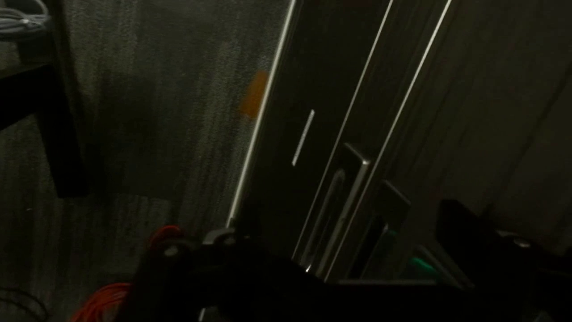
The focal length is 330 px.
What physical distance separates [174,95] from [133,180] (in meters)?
0.277

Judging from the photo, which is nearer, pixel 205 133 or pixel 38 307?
pixel 205 133

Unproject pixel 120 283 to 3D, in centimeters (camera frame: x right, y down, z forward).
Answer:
(-54.3, 39.5, 107.0)

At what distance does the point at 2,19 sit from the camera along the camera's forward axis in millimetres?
682

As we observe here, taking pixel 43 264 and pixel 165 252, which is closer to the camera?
pixel 165 252

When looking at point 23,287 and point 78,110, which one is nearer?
point 78,110

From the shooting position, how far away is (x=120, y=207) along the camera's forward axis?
0.967m

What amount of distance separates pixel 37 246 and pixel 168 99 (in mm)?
593

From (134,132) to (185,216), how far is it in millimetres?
300

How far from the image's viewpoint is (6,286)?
0.994m

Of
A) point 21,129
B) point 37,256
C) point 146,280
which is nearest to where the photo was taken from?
point 146,280

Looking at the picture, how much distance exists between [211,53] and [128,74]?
21.7 centimetres

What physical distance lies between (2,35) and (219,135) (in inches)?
20.20

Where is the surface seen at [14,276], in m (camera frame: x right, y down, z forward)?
(-0.820, 0.340, 0.984)

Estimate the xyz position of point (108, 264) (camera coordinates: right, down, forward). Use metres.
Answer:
(-0.564, 0.323, 1.035)

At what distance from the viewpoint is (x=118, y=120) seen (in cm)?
87.1

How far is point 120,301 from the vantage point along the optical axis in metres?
1.090

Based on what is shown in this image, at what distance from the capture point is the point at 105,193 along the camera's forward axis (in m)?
0.941

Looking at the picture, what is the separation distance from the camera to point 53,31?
0.757 m

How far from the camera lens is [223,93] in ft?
2.962

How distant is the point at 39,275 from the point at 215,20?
3.035ft

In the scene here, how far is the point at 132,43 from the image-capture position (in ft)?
2.653

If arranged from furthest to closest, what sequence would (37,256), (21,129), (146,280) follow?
1. (37,256)
2. (21,129)
3. (146,280)
